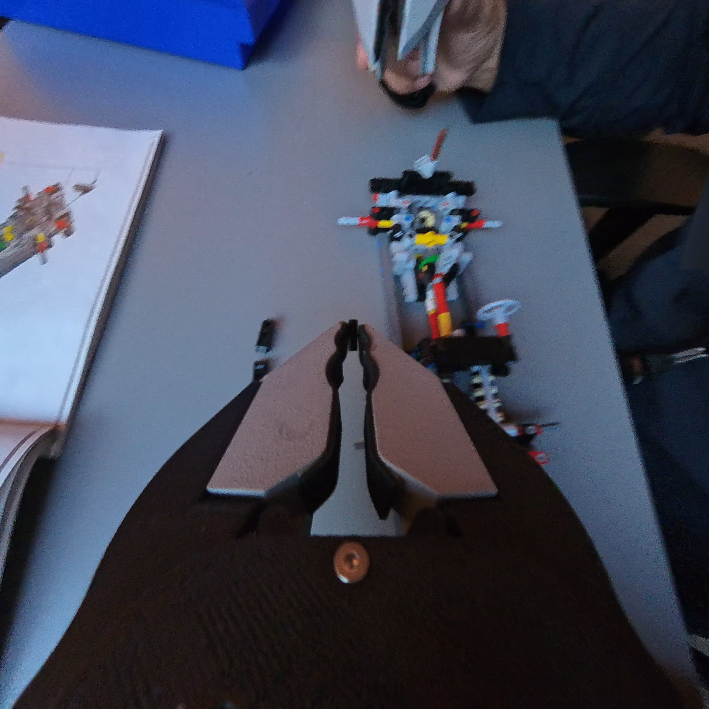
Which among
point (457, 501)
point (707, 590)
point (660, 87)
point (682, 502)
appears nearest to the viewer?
point (457, 501)

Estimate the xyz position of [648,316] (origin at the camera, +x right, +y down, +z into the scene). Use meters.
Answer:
(0.246, -0.032, 0.249)

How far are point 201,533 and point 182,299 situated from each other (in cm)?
20.2

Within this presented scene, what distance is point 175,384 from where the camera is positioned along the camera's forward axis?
0.646 ft

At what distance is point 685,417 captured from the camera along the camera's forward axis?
0.728 ft

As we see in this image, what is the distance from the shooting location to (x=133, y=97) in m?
0.283

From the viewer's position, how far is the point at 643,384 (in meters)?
0.241

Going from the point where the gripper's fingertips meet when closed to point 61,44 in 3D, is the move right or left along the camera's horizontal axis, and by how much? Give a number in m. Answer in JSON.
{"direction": "left", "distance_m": 0.294}

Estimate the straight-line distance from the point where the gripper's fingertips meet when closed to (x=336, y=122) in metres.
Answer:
0.259

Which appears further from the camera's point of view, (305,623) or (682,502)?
(682,502)

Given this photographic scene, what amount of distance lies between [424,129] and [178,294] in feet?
0.938

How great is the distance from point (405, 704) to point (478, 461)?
1.76 inches

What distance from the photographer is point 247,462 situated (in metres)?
0.070

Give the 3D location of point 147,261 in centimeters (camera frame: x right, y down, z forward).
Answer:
(-15.7, -7.1, 22.6)

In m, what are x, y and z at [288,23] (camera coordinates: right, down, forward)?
(-0.077, -0.384, 0.345)

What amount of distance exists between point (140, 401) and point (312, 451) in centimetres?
17.4

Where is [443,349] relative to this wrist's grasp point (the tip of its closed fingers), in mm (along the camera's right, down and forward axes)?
(50, 12, 15)

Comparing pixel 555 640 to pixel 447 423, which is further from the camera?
pixel 447 423

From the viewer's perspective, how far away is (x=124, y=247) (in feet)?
0.737

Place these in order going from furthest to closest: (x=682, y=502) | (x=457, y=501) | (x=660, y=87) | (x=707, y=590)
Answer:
(x=660, y=87)
(x=707, y=590)
(x=682, y=502)
(x=457, y=501)

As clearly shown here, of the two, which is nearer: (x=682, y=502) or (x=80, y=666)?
(x=80, y=666)

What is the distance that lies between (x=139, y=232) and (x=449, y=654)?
0.980 feet

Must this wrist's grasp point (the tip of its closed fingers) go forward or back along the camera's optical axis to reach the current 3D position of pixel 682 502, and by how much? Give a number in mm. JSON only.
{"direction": "forward", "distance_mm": 77}

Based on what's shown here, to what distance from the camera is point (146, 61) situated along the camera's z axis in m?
0.302

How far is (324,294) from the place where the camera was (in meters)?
0.230

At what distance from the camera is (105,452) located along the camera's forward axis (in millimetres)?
179

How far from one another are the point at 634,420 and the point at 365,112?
376 millimetres
